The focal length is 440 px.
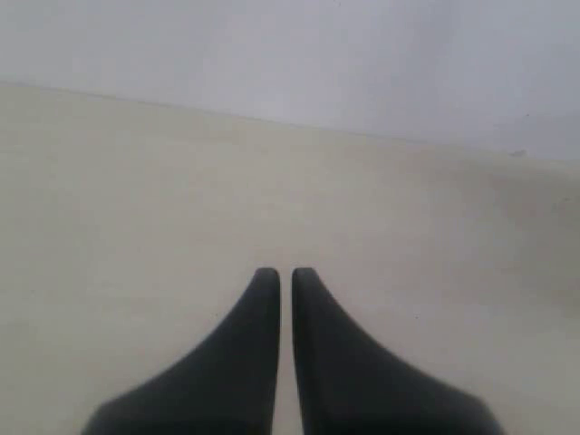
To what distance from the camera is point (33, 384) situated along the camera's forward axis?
27.2cm

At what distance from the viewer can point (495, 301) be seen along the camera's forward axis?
406 mm

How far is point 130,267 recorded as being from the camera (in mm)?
365

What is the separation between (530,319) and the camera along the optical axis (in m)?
0.40

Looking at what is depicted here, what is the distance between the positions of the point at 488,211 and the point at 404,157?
0.451 feet

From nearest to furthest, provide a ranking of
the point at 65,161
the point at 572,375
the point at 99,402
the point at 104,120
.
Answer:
the point at 99,402, the point at 572,375, the point at 65,161, the point at 104,120

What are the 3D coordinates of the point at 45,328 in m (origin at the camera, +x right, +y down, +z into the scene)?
(-0.165, 0.089, 0.306)

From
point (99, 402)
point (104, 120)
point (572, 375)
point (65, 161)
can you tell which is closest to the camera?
point (99, 402)

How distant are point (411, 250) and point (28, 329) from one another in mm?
330

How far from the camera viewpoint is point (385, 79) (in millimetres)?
621

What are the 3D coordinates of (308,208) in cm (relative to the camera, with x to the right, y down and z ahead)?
(2.1, 1.3, 47.9)

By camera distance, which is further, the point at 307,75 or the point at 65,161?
the point at 307,75

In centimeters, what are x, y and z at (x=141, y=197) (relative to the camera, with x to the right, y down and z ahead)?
(-14.8, 0.0, 44.9)

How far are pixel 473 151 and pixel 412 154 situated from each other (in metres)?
0.11

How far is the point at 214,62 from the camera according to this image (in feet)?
2.00

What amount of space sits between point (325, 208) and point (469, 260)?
0.15 m

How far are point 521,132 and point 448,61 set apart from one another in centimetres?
16.7

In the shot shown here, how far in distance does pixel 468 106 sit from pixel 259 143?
0.30m

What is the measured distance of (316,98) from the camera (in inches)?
25.14

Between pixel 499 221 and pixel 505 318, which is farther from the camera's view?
pixel 499 221

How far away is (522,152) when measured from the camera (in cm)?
68.7

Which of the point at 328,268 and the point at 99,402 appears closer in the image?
the point at 99,402

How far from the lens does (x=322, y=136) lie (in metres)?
0.65
